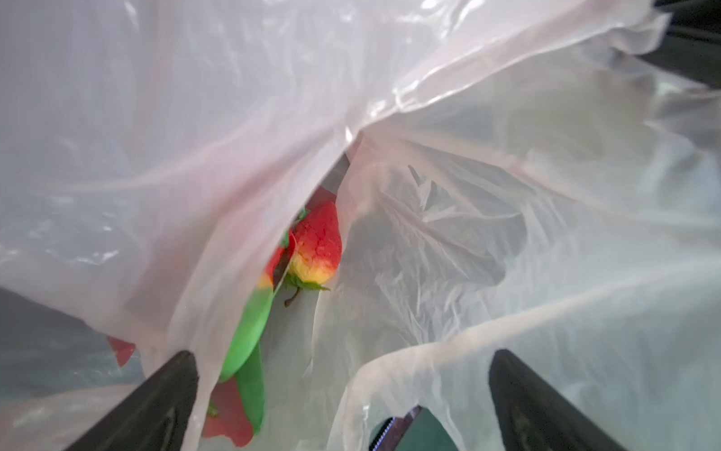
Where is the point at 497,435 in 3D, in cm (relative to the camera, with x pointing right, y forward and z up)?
(9.6, 23.0, -13.7)

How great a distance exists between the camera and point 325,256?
0.247m

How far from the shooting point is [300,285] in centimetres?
25.3

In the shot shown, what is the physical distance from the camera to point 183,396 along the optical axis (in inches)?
3.41

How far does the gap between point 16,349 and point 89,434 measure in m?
0.179

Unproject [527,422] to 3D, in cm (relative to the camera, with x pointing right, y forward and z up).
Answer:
(4.2, 8.3, -4.6)

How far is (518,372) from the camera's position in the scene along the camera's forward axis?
0.291 ft

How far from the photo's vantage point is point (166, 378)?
81 mm

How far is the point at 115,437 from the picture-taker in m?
0.064

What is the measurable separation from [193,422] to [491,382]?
10.2 cm

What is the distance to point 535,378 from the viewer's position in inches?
3.44

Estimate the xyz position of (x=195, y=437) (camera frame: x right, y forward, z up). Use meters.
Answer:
(-0.057, 0.106, -0.068)

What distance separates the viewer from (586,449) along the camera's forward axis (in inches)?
2.69

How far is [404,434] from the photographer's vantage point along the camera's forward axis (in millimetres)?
311
